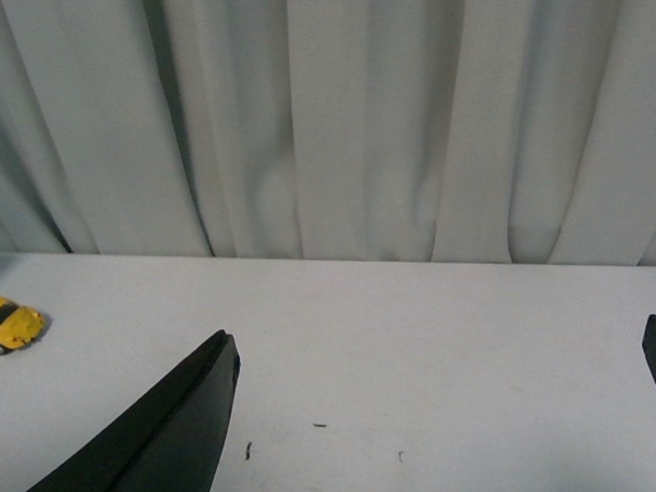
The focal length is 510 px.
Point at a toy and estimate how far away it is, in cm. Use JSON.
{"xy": [5, 325], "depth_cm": 43.7}
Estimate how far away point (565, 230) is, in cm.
51.9
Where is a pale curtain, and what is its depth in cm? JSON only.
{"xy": [377, 76], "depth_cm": 42.7}
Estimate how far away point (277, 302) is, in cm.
51.0
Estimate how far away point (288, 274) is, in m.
0.549
